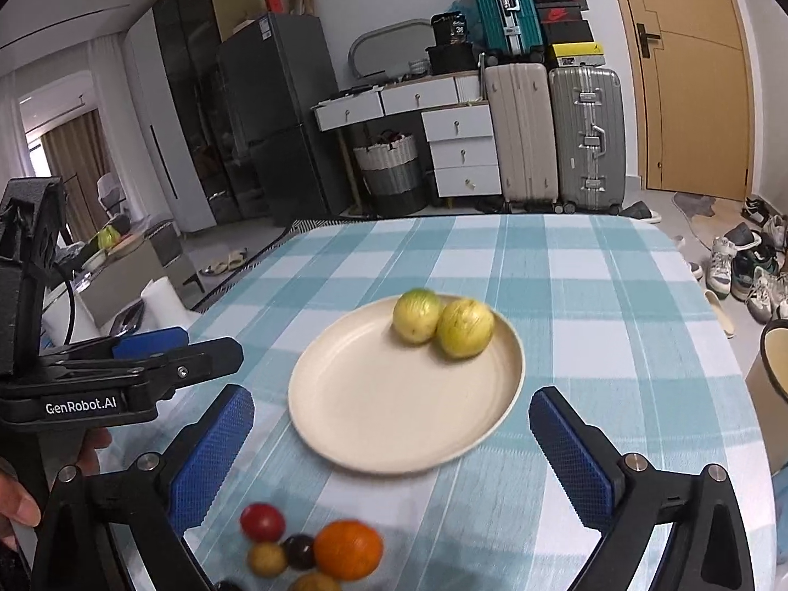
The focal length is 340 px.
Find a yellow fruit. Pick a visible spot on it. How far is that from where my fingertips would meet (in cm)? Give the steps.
Where the fingertips would meet: at (394, 390), depth ≈ 12.9 cm
Yellow fruit: at (465, 327), depth ≈ 26.5 cm
Ahead = object depth − fingertip depth = 26.5 − 12.9 = 13.6 cm
Right of the fingertips ≈ 5.8 cm
Down from the fingertips ≈ -1.3 cm
Straight-line distance = √(ahead² + right² + down²) = √(13.6² + 5.8² + (-1.3)²) = 14.8 cm
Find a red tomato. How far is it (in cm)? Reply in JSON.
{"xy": [261, 521], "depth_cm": 17.2}
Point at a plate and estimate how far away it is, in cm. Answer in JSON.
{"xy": [377, 404], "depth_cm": 26.9}
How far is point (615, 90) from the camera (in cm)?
102.0
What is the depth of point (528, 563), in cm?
13.8
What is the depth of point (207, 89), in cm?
189.7
